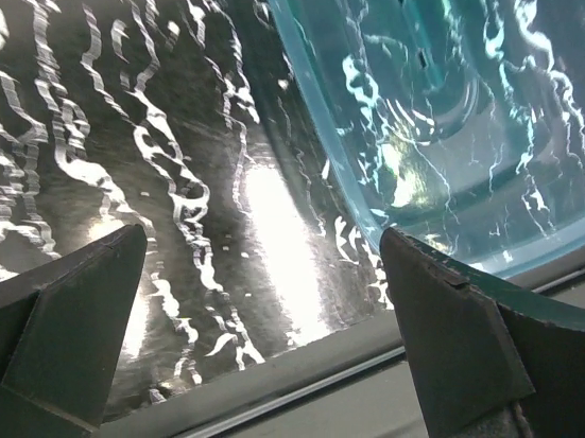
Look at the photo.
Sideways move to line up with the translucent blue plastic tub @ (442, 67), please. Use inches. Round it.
6 inches right
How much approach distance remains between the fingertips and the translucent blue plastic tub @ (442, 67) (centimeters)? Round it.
about 21 centimeters
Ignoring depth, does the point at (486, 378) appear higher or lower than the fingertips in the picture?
lower
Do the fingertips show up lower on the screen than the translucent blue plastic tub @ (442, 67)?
yes
